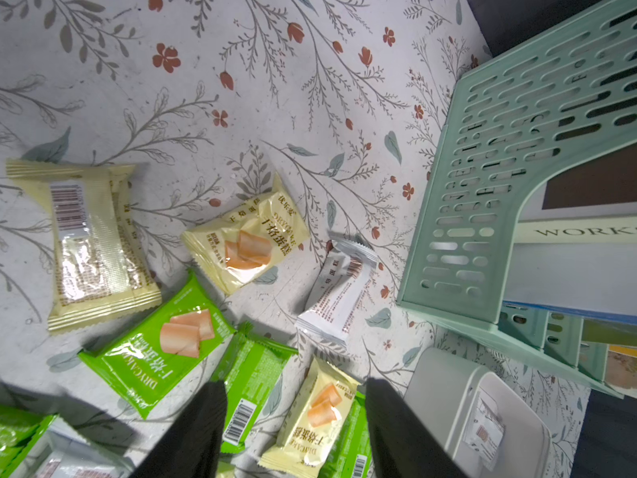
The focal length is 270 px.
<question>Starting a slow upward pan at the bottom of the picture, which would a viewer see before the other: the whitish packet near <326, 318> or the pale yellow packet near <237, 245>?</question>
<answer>the whitish packet</answer>
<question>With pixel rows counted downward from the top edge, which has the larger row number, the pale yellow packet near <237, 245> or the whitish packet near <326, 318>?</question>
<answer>the whitish packet</answer>
